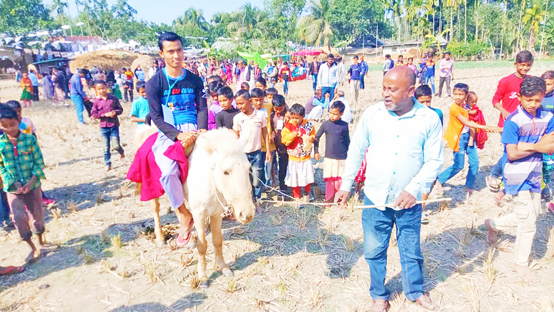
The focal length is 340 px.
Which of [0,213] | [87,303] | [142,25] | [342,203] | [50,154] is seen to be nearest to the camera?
[342,203]

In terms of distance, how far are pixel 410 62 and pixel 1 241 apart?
50.0 feet

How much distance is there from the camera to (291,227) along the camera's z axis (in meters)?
5.46

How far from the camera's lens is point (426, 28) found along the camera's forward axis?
54.0m

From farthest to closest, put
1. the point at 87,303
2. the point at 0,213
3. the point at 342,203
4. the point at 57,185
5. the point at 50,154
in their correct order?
the point at 50,154, the point at 57,185, the point at 0,213, the point at 87,303, the point at 342,203

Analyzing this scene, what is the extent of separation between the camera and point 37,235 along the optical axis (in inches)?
187

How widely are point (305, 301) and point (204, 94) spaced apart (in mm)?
2755

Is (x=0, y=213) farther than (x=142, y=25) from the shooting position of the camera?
No

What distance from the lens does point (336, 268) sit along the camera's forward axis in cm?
436

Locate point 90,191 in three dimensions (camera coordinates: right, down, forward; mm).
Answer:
(-3877, 735, 7055)

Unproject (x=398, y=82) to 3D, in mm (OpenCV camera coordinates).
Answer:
(1034, -629, 2896)

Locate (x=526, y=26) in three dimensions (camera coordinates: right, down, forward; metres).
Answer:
(34.52, -17.88, 47.12)

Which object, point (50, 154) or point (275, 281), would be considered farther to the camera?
point (50, 154)

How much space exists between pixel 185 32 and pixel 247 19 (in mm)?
13594

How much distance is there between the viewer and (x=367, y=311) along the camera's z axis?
143 inches

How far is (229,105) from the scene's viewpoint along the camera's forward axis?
5863 mm

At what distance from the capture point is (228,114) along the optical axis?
5801 millimetres

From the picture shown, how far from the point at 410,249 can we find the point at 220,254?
2228mm

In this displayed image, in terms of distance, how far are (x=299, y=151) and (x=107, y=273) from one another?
3.38 m

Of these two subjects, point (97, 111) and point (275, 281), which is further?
point (97, 111)

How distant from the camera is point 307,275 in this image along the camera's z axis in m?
4.24

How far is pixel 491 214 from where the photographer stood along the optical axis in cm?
561

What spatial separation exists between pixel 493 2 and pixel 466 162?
64.9 metres
